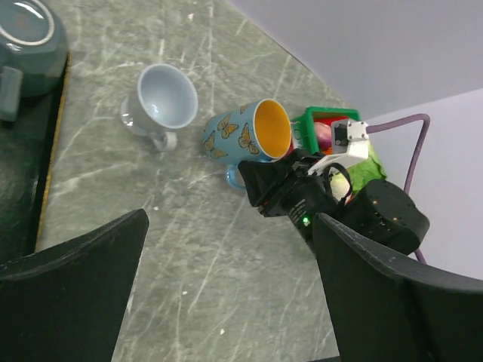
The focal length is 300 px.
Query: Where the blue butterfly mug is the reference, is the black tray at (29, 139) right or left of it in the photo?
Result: left
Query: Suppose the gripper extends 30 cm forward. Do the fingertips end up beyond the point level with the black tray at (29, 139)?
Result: yes
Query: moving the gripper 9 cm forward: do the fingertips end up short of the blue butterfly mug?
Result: yes
